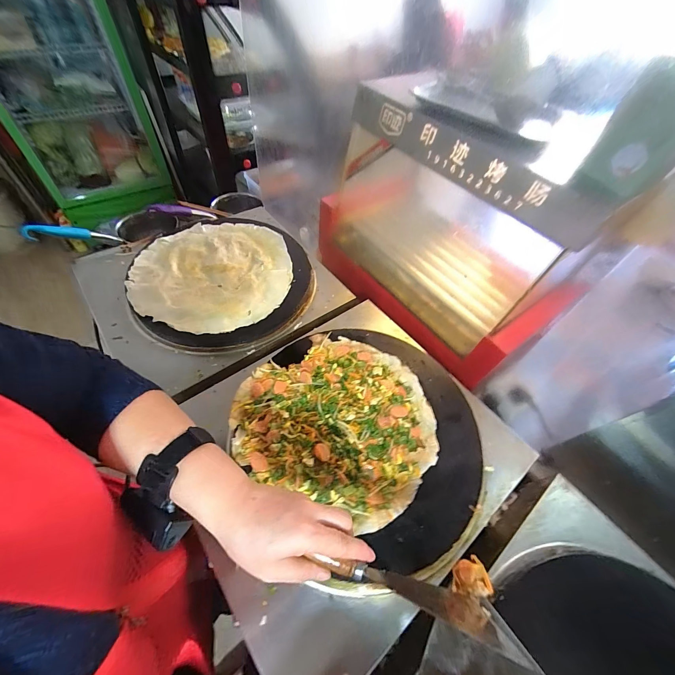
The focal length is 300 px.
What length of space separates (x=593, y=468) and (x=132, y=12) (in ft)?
6.487

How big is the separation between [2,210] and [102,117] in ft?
2.414

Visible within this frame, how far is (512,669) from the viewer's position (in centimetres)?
27.9

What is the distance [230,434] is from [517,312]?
57.9 cm

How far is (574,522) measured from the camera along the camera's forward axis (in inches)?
17.80

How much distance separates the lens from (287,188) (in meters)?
1.600

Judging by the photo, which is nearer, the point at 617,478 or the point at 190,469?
the point at 190,469

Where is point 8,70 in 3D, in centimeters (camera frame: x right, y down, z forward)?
(-123.4, -100.4, 112.8)

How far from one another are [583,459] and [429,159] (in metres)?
0.594

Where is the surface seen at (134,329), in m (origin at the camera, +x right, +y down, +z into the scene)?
(-0.399, -0.015, 0.591)

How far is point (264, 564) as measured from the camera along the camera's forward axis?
0.257 metres

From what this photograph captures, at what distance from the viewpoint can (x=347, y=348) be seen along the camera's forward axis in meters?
0.570

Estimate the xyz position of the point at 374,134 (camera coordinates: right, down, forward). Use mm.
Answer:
(76, -411, 608)

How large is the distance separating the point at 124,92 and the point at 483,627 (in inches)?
82.64

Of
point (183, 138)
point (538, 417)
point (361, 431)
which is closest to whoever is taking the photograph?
point (361, 431)

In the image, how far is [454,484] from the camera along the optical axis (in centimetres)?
45.2

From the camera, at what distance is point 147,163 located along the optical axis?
1618mm

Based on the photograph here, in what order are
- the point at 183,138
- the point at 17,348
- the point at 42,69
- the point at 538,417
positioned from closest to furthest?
the point at 17,348
the point at 538,417
the point at 42,69
the point at 183,138

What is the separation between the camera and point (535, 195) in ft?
1.405

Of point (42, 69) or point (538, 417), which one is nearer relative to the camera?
point (538, 417)

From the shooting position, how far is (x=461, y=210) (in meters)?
0.847

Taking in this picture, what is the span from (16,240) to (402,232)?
2.048m
